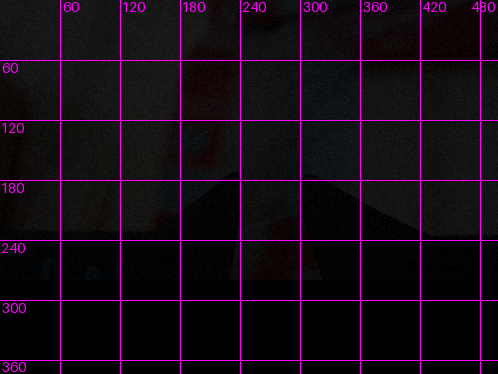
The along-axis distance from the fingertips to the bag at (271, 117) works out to 59 mm.
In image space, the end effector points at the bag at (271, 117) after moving up.
